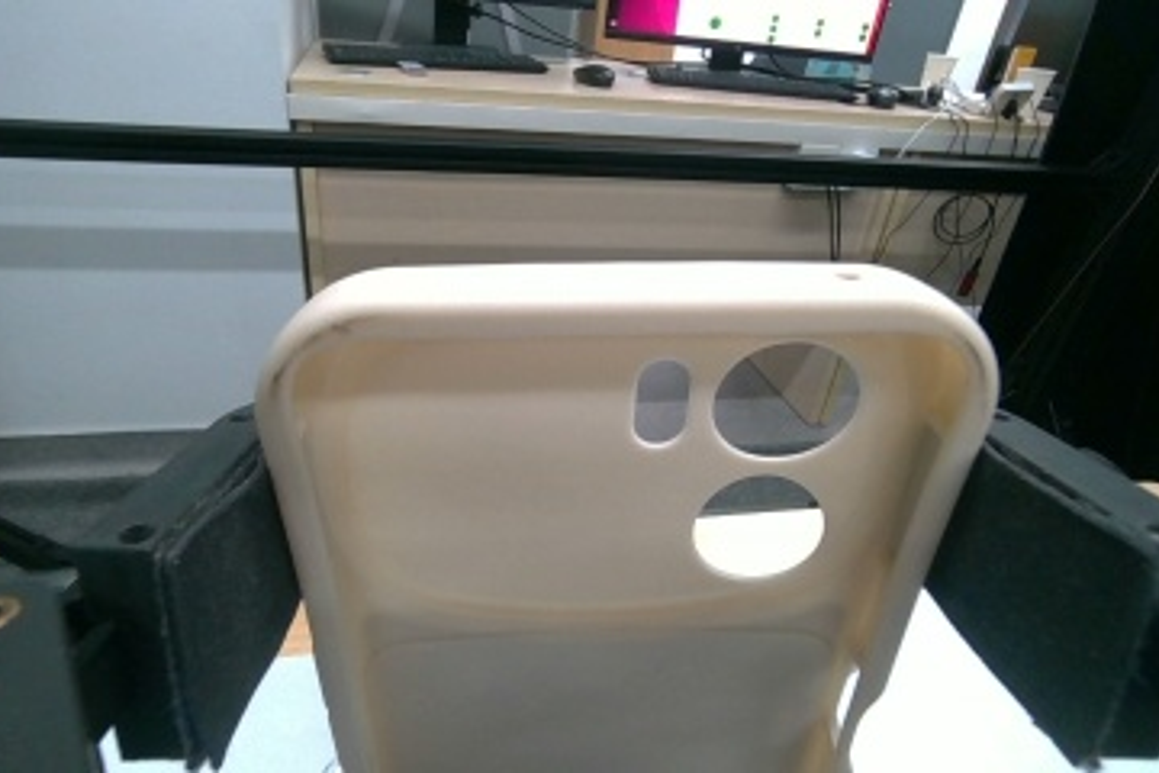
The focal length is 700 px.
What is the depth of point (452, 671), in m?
0.089
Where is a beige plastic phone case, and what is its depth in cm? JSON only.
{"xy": [542, 639], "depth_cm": 8.8}
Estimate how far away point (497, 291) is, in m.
0.068
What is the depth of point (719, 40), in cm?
157.1
